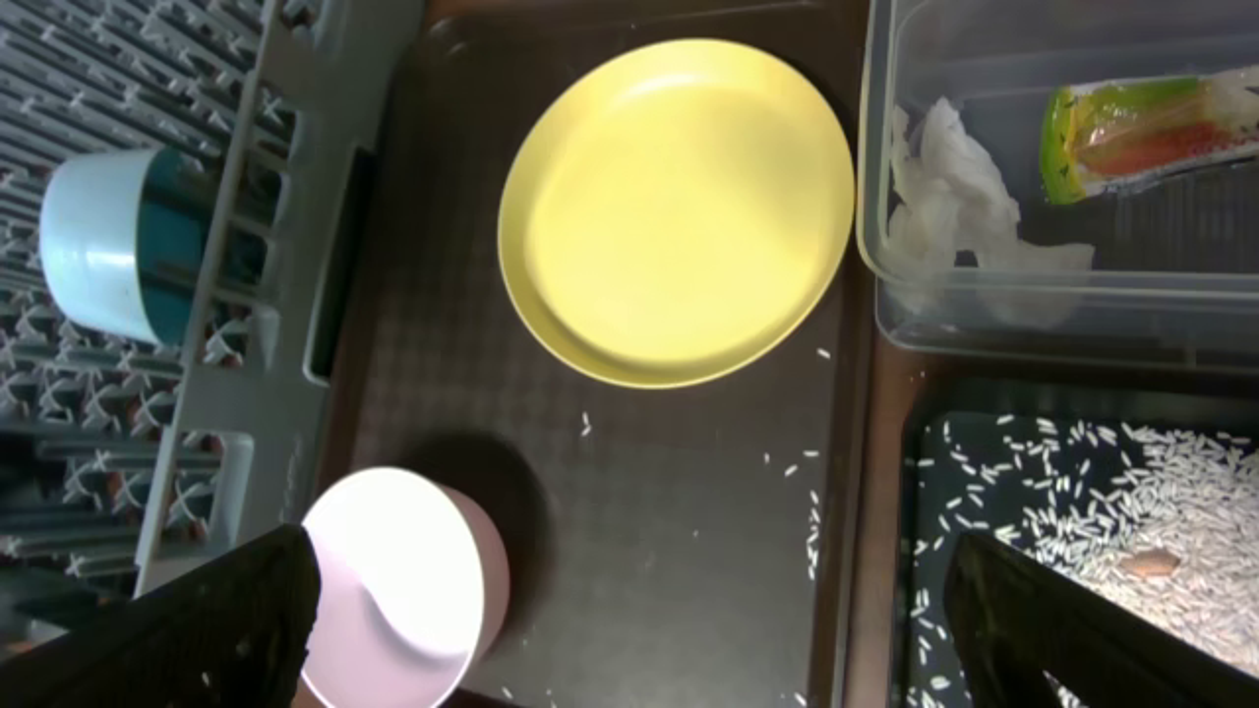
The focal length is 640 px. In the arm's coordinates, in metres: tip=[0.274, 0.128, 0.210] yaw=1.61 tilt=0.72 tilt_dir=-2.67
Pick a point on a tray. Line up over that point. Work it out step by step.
Tray: pixel (671, 612)
Where the gripper would land: (791, 521)
Error right in the image ≈ -0.057 m
Error up in the image ≈ -0.044 m
Image right, in the arm's axes = (cos(yaw), sin(yaw)) = (cos(1.61), sin(1.61)) = (-0.039, 0.999)
Image up, in the arm's axes = (-sin(yaw), cos(yaw)) = (-0.999, -0.039)
Move = error right · image right + error up · image up = -0.057 · (-0.039, 0.999) + (-0.044) · (-0.999, -0.039) = (0.046, -0.055) m
New position = tip + move = (0.274, 0.128) + (0.046, -0.055) = (0.320, 0.073) m
Length of the move = √(0.046² + (-0.055)²) = 0.072 m
Lined up before moving (within 0.02 m)? 0.072 ≥ 0.02, so no
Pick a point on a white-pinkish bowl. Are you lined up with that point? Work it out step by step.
White-pinkish bowl: pixel (404, 537)
Where the gripper would land: (791, 521)
Error right in the image ≈ -0.207 m
Error up in the image ≈ -0.013 m
Image right, in the arm's axes = (cos(yaw), sin(yaw)) = (cos(1.61), sin(1.61)) = (-0.039, 0.999)
Image up, in the arm's axes = (-sin(yaw), cos(yaw)) = (-0.999, -0.039)
Move = error right · image right + error up · image up = -0.207 · (-0.039, 0.999) + (-0.013) · (-0.999, -0.039) = (0.021, -0.206) m
New position = tip + move = (0.274, 0.128) + (0.021, -0.206) = (0.295, -0.078) m
Length of the move = √(0.021² + (-0.206)²) = 0.207 m
Lined up (within 0.02 m)? 0.207 ≥ 0.02, so no
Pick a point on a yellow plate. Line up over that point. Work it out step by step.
Yellow plate: pixel (675, 215)
Where the gripper would land: (791, 521)
Error right in the image ≈ -0.051 m
Error up in the image ≈ 0.156 m
Image right, in the arm's axes = (cos(yaw), sin(yaw)) = (cos(1.61), sin(1.61)) = (-0.039, 0.999)
Image up, in the arm's axes = (-sin(yaw), cos(yaw)) = (-0.999, -0.039)
Move = error right · image right + error up · image up = -0.051 · (-0.039, 0.999) + 0.156 · (-0.999, -0.039) = (-0.154, -0.057) m
New position = tip + move = (0.274, 0.128) + (-0.154, -0.057) = (0.120, 0.071) m
Length of the move = √((-0.154)² + (-0.057)²) = 0.164 m
Lined up before moving (within 0.02 m)? 0.164 ≥ 0.02, so no
